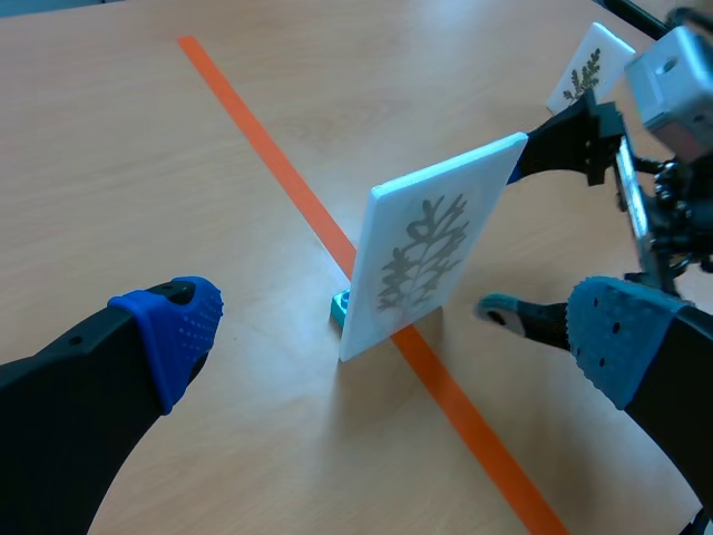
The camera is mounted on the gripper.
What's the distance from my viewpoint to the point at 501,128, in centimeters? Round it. Roughly 42cm from the viewpoint.
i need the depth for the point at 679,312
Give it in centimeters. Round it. Depth: 8cm.
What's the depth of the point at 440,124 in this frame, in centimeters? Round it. 41cm.
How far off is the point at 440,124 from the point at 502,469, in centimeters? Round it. I get 30cm.
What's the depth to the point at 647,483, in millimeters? The camera is 263mm from the point at 647,483.
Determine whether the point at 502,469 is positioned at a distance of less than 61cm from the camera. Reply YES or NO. YES
